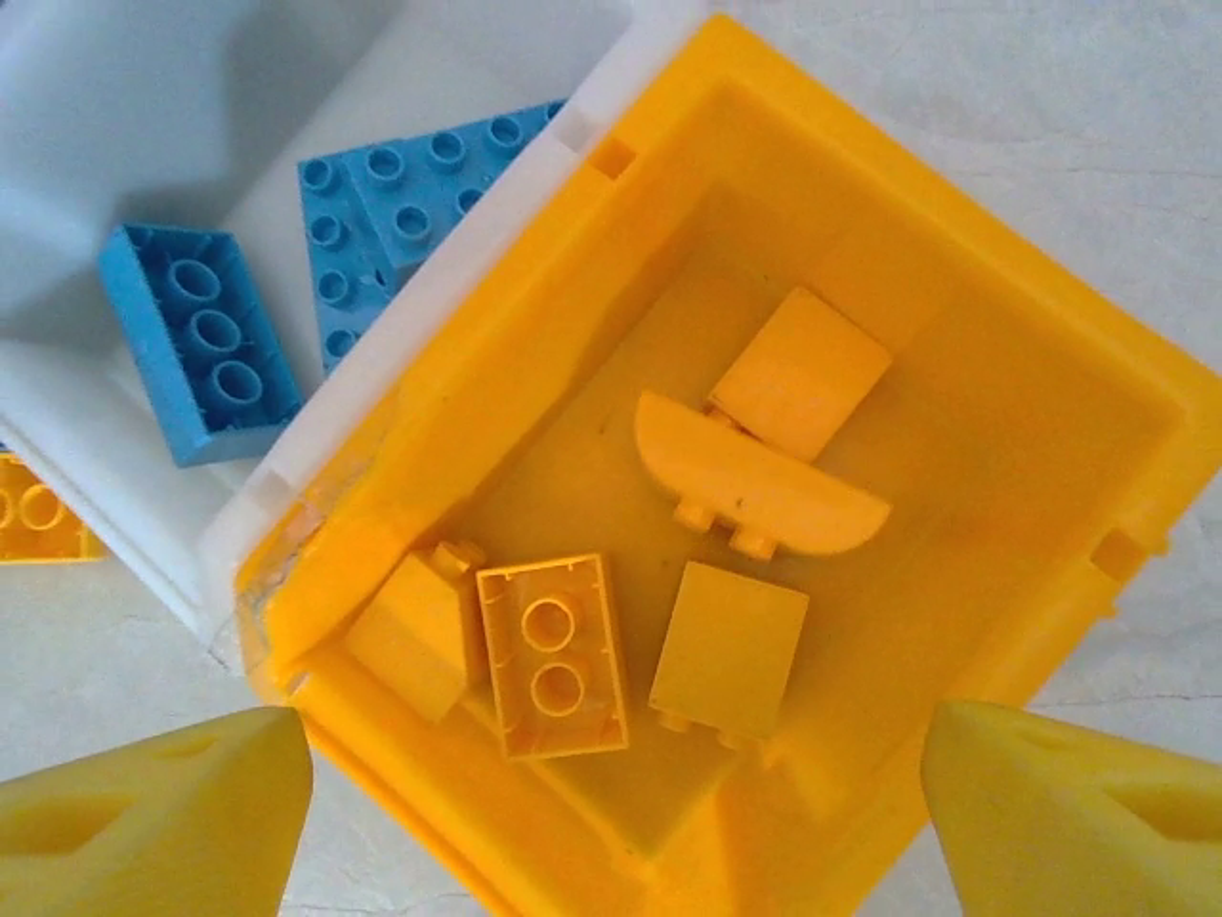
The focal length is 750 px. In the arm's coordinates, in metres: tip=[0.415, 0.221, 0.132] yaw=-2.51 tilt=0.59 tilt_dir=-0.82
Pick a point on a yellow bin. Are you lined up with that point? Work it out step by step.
Yellow bin: at (917, 249)
Going straight down, the gripper lands at: (648, 643)
Gap right in the image ≈ 0.057 m
Gap up in the image ≈ 0.082 m
Image right, in the arm's axes = (cos(yaw), sin(yaw)) = (cos(-2.51), sin(-2.51)) = (-0.807, -0.590)
Image up, in the arm's axes = (-sin(yaw), cos(yaw)) = (0.590, -0.807)
Move = gap right * image right + gap up * image up = 0.057 * (-0.807, -0.590) + 0.082 * (0.590, -0.807) = (0.002, -0.100) m
Target = tip + move = (0.415, 0.221) + (0.002, -0.100) = (0.417, 0.121) m
Length of the move = sqrt(0.002^2 + (-0.100)^2) = 0.100 m
Lined up (within 0.02 m)? 0.100 >= 0.02, so no
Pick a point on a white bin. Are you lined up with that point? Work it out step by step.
White bin: at (230, 115)
Going straight down, the gripper lands at: (648, 643)
Gap right in the image ≈ -0.111 m
Gap up in the image ≈ 0.145 m
Image right, in the arm's axes = (cos(yaw), sin(yaw)) = (cos(-2.51), sin(-2.51)) = (-0.807, -0.590)
Image up, in the arm's axes = (-sin(yaw), cos(yaw)) = (0.590, -0.807)
Move = gap right * image right + gap up * image up = -0.111 * (-0.807, -0.590) + 0.145 * (0.590, -0.807) = (0.175, -0.052) m
Target = tip + move = (0.415, 0.221) + (0.175, -0.052) = (0.590, 0.169) m
Length of the move = sqrt(0.175^2 + (-0.052)^2) = 0.183 m
Lined up (within 0.02 m)? 0.183 >= 0.02, so no
